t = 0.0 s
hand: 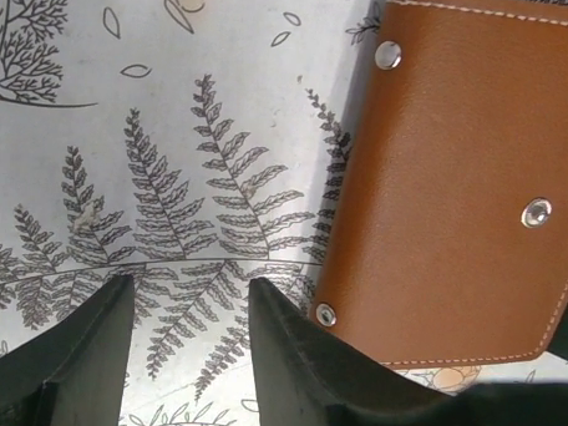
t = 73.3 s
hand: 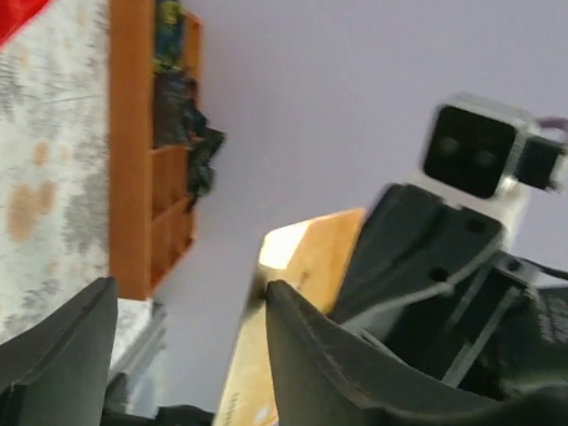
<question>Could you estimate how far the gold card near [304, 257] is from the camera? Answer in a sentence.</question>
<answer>The camera is 6.2 inches from the gold card near [304, 257].</answer>
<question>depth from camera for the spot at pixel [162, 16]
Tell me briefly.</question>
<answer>Somewhere near 21.7 inches.</answer>
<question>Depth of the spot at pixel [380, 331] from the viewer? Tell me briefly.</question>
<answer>About 9.0 inches.</answer>
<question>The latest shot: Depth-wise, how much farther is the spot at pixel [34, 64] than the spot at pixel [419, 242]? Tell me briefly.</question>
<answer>Roughly 6.1 inches.</answer>
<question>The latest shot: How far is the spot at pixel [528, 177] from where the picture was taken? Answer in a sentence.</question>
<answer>The spot at pixel [528, 177] sits about 10.9 inches away.</answer>
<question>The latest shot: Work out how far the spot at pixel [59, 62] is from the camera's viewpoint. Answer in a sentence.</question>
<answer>It's about 17.6 inches away.</answer>
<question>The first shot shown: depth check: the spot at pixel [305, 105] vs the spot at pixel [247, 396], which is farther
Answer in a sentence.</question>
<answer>The spot at pixel [247, 396] sits farther back.</answer>
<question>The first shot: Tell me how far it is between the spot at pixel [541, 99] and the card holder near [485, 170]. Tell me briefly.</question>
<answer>Best guess: 0.8 inches.</answer>
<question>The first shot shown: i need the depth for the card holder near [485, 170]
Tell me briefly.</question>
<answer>About 5.8 inches.</answer>
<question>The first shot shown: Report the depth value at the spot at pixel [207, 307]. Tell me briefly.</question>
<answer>Roughly 6.2 inches.</answer>
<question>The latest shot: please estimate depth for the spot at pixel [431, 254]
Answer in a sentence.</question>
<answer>The spot at pixel [431, 254] sits about 9.6 inches away.</answer>
